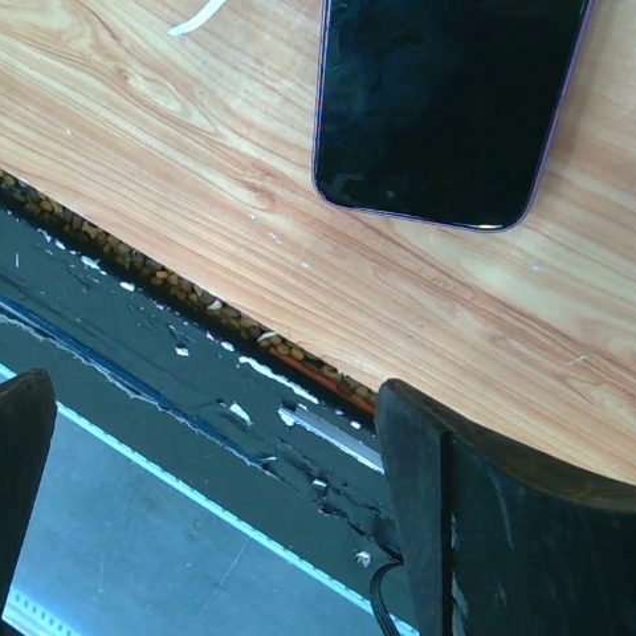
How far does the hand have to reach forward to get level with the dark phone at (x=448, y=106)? Around 3.0 in
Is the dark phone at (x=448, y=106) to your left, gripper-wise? Nope
